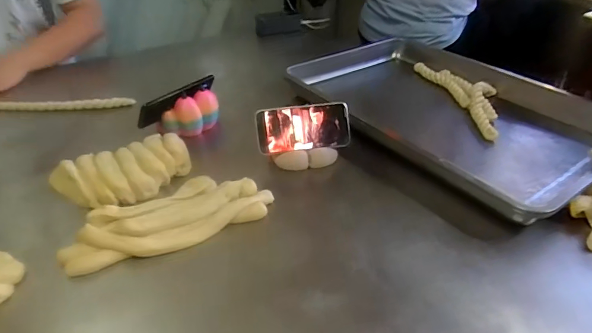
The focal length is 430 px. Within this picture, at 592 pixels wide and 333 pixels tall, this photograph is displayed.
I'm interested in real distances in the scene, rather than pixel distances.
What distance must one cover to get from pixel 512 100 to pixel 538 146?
0.21m

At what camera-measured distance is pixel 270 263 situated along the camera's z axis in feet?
1.76

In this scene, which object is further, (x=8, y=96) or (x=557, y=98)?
(x=8, y=96)

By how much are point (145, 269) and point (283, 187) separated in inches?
10.62

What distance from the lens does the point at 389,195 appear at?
0.67m

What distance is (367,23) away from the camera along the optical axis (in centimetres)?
151.2

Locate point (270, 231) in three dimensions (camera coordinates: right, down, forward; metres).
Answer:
(-0.035, 0.088, 0.579)

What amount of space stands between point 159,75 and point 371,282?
943 mm

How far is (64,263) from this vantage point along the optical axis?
20.60 inches

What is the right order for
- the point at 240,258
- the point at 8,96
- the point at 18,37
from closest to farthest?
the point at 240,258 < the point at 8,96 < the point at 18,37

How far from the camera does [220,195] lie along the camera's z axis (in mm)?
609

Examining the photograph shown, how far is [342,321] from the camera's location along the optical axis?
46.9 cm

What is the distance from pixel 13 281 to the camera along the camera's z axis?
50.4cm

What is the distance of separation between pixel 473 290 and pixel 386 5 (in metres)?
1.13

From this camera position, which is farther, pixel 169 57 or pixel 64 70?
pixel 169 57

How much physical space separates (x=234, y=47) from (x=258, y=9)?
0.65m

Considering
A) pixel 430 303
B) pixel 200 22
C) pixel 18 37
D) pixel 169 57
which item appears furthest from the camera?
pixel 200 22

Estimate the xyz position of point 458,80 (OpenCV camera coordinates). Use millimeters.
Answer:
(364, -192, 960)

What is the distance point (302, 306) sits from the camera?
19.26 inches

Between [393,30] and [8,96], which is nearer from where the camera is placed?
[8,96]

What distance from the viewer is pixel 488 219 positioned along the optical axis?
0.63m

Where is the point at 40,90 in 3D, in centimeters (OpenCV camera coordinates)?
(-60.4, -18.0, 101.3)

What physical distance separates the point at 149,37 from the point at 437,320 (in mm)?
1492
